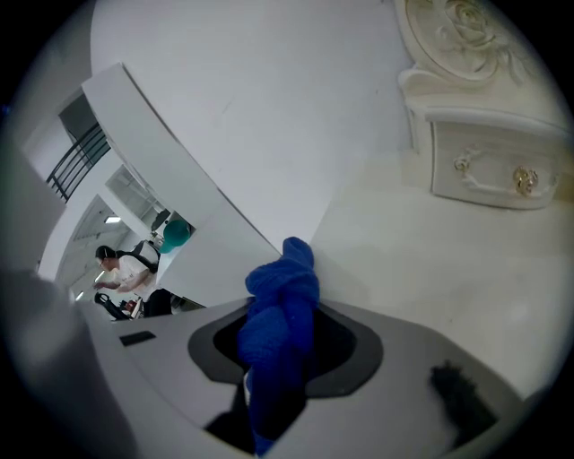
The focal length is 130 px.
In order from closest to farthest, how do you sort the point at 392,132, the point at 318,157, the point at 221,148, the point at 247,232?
the point at 392,132 < the point at 318,157 < the point at 221,148 < the point at 247,232

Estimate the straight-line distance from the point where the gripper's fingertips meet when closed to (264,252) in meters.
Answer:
0.89

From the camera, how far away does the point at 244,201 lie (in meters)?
0.66

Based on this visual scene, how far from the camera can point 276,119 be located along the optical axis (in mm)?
257

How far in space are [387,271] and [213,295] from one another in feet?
2.86

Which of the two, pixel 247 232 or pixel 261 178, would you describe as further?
pixel 247 232

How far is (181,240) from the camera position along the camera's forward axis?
0.59 m

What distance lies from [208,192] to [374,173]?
744 mm

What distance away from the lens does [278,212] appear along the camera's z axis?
0.59 m

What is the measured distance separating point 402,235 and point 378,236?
0.02m

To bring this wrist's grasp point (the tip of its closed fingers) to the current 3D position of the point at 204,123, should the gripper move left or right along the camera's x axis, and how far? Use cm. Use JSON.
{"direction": "left", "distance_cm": 28.6}

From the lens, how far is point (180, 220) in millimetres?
582

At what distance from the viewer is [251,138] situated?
1.088ft

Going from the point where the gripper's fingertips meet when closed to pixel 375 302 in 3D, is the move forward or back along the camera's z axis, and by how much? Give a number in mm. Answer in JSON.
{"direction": "back", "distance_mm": 21}

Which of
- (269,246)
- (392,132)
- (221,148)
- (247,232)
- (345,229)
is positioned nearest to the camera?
(345,229)

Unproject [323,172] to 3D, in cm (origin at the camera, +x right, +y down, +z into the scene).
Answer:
(8.4, -14.4, 31.5)

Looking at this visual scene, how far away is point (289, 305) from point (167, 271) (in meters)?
0.78

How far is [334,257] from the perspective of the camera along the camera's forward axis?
13.2cm

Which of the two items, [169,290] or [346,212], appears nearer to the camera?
[346,212]

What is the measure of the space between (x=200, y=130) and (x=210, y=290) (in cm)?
79.5

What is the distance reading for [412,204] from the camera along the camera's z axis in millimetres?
115

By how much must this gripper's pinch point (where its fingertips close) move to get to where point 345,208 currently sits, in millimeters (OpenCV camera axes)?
(81, -82, 62)

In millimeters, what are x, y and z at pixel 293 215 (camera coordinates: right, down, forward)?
(17, -60, 538)

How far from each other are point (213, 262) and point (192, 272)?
0.408ft

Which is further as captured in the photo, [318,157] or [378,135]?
[318,157]

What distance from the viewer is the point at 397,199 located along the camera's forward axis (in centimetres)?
13.0

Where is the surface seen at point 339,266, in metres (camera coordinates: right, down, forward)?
(0.048, 0.035, 0.122)
